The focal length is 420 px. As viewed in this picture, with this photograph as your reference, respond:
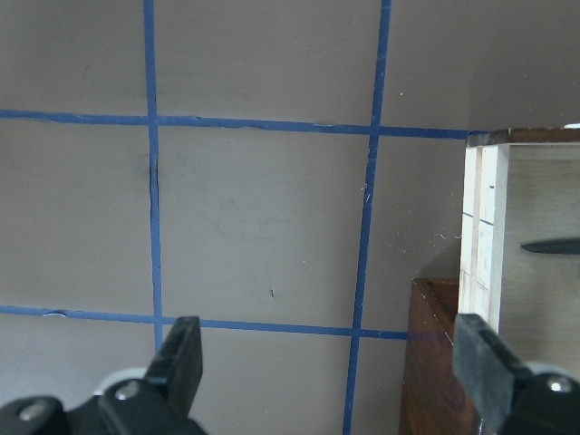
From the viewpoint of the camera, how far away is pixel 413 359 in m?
0.47

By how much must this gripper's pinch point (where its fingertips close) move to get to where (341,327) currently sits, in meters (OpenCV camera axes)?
(0.041, 0.094, 0.344)

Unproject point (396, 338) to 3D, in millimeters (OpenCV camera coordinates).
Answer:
(118, 145, 504)

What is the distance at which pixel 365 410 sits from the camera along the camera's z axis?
0.53 metres

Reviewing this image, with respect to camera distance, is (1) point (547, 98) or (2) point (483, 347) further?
(1) point (547, 98)

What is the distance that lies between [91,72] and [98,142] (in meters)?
0.07

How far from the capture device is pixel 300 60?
43.7cm

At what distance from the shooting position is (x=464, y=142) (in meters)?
0.45

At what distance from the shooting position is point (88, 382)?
0.53 metres

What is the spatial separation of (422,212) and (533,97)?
16.1 cm

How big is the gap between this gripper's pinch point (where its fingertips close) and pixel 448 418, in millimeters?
262

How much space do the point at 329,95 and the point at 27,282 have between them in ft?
1.37

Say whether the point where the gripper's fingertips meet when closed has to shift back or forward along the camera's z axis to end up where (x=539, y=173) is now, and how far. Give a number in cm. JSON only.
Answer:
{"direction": "forward", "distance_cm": 18.1}

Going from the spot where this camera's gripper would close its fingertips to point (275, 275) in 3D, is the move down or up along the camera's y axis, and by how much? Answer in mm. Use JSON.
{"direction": "down", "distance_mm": 30}

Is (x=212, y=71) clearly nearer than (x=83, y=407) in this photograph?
No

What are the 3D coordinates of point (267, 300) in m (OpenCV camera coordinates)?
(-0.035, 0.099, 0.499)

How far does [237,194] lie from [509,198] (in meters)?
0.27

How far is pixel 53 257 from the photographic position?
498 millimetres

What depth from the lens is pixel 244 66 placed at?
0.44 metres

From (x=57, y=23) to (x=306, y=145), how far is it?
28.8cm

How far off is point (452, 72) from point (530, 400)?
40.6 cm

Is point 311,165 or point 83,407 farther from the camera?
point 311,165

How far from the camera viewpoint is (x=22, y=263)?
501 mm

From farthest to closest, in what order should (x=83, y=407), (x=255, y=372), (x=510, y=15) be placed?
(x=255, y=372)
(x=510, y=15)
(x=83, y=407)

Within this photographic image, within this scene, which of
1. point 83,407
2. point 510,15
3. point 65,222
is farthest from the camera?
point 65,222

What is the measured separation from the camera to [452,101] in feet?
1.44

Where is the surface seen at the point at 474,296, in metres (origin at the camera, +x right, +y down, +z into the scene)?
(0.140, 0.064, 0.335)
